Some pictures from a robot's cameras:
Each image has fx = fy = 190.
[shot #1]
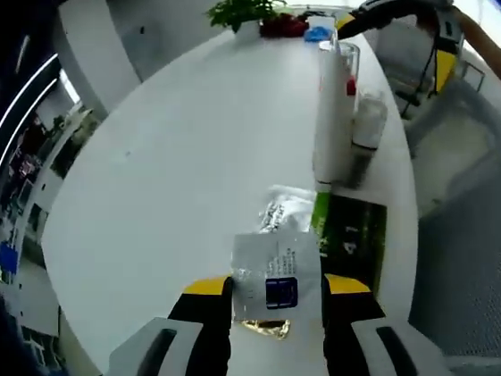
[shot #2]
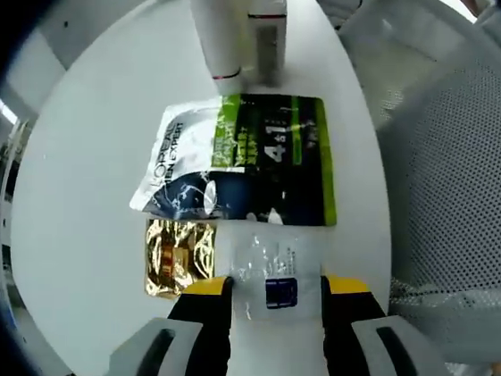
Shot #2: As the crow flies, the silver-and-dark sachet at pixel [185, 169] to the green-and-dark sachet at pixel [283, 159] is 3.1 in.
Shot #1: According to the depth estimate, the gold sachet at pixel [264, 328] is 6.3 in from the camera.
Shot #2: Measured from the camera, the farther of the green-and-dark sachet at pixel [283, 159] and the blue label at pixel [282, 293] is the green-and-dark sachet.
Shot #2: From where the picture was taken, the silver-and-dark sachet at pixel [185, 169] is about 5.9 in away.
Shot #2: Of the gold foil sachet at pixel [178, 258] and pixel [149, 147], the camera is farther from pixel [149, 147].
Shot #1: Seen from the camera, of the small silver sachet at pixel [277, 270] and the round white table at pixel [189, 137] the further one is the round white table.
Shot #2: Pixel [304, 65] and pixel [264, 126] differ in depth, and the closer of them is pixel [264, 126].
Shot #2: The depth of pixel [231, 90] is 6.2 in.
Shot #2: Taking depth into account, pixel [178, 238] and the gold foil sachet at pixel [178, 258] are 0.6 in apart.
